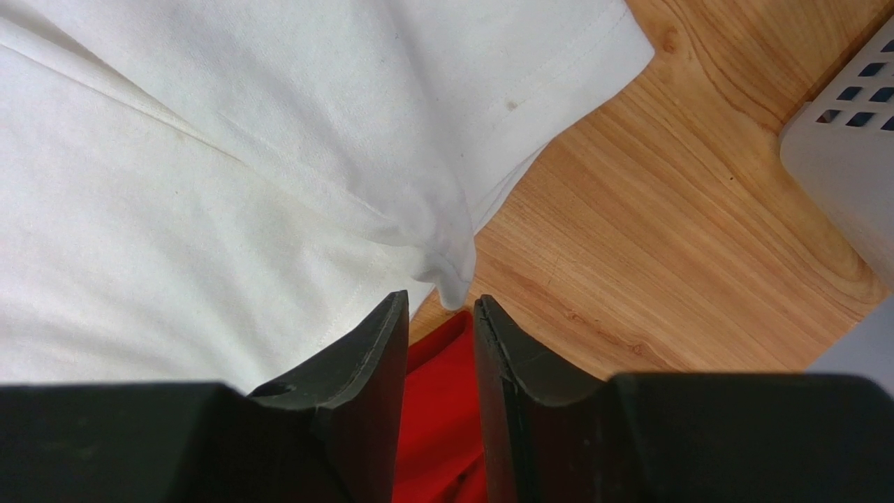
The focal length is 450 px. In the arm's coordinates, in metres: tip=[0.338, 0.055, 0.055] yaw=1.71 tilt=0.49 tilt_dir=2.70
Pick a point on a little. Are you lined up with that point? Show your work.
Little: at (448, 297)
Where the gripper would land: (419, 263)
Offset right in the image ≈ 0.012 m
Offset up in the image ≈ -0.018 m
Image right, in the arm's axes = (cos(yaw), sin(yaw)) = (cos(1.71), sin(1.71)) = (-0.139, 0.990)
Image up, in the arm's axes = (-sin(yaw), cos(yaw)) = (-0.990, -0.139)
Move = offset right * image right + offset up * image up = 0.012 * (-0.139, 0.990) + (-0.018) * (-0.990, -0.139) = (0.016, 0.014) m
Target = tip + move = (0.338, 0.055) + (0.016, 0.014) = (0.354, 0.069) m
Distance to move = sqrt(0.016^2 + 0.014^2) = 0.021 m
Lined up (within 0.02 m)? 0.021 >= 0.02, so no
